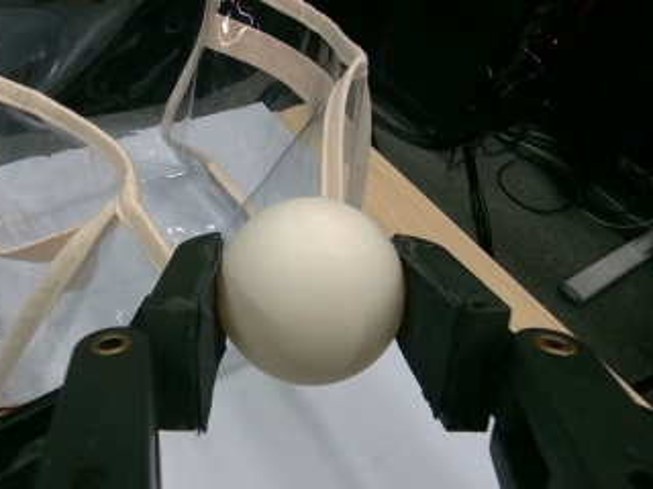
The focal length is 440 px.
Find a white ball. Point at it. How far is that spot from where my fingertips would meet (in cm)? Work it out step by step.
Where the fingertips would meet: pixel (305, 278), depth ≈ 11.2 cm
White ball: pixel (311, 274), depth ≈ 8.5 cm
Forward = object depth − fingertip depth = 8.5 − 11.2 = -2.7 cm
Right of the fingertips ≈ -0.1 cm
Down from the fingertips ≈ -0.3 cm
Distance = √(forward² + right² + down²) = √((-2.7)² + (-0.1)² + (-0.3)²) = 2.7 cm
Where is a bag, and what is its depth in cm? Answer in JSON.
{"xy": [56, 198], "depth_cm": 39.0}
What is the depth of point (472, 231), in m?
1.340
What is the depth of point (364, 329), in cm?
8.5
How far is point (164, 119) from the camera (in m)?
0.381
